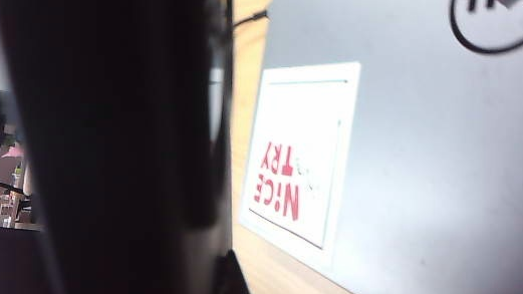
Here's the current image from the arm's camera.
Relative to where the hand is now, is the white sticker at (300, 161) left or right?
right
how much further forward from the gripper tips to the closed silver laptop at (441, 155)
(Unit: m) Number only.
0.061
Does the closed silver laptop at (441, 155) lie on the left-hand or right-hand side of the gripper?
right
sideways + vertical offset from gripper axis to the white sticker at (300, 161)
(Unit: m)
0.034 right; 0.068 down
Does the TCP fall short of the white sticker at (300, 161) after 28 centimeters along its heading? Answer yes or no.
No.
